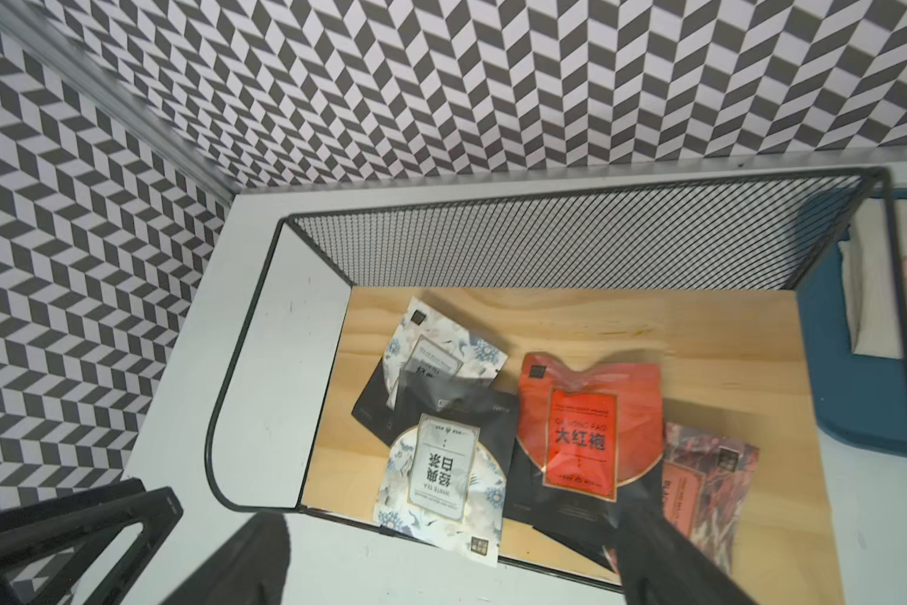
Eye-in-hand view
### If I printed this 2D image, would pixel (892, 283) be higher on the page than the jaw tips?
yes

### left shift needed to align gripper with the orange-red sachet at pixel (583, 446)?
no

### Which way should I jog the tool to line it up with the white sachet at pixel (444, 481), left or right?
right

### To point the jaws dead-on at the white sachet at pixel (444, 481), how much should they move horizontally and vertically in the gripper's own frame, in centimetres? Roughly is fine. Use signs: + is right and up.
(1, -11)

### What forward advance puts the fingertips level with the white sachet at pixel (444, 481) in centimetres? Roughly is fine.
10

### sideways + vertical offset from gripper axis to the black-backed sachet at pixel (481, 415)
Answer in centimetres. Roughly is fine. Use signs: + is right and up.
(4, -8)

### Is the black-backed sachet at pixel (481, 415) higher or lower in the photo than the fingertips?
higher

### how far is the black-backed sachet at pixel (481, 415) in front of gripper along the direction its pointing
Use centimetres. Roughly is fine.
12

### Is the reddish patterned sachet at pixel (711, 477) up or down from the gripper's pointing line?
down

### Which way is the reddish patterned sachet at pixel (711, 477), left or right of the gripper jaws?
right

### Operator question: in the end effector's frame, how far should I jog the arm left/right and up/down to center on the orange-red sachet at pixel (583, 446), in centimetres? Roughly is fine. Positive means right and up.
(9, -8)

